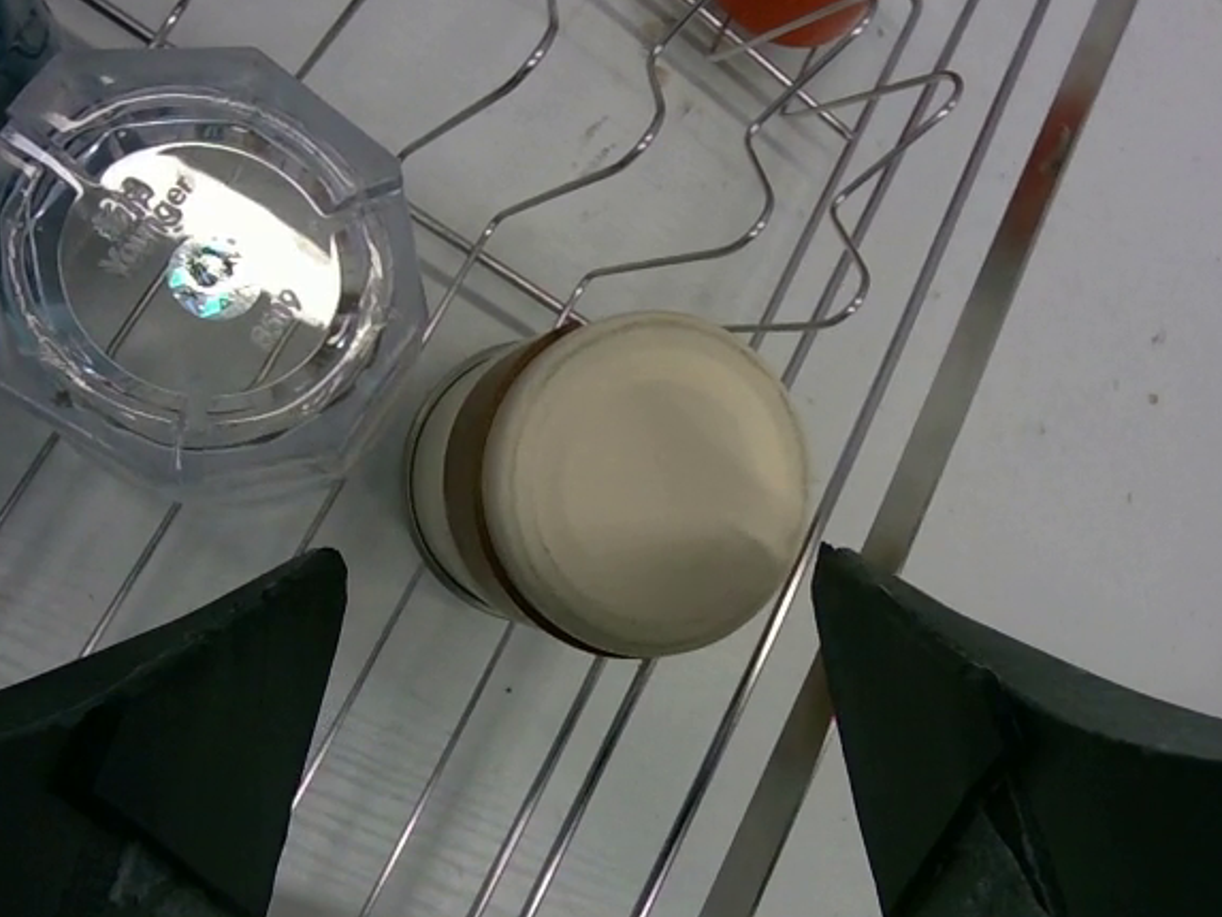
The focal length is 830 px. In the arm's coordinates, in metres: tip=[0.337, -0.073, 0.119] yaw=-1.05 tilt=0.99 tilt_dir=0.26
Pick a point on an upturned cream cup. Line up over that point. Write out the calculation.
Upturned cream cup: pixel (636, 483)
Where the gripper would land: (570, 614)
Gap right in the picture ≈ 0.012 m
Gap up in the picture ≈ 0.024 m
Picture right, in the arm's axes = (cos(yaw), sin(yaw)) = (cos(-1.05), sin(-1.05)) = (0.498, -0.867)
Picture up, in the arm's axes = (-sin(yaw), cos(yaw)) = (0.867, 0.498)
Move = gap right × picture right + gap up × picture up = 0.012 × (0.498, -0.867) + 0.024 × (0.867, 0.498) = (0.027, 0.002) m
Goal = tip + move = (0.337, -0.073) + (0.027, 0.002) = (0.364, -0.071) m
Distance to move = √(0.027² + 0.002²) = 0.027 m
Lined up before the move (within 0.02 m)? 0.027 ≥ 0.02, so no
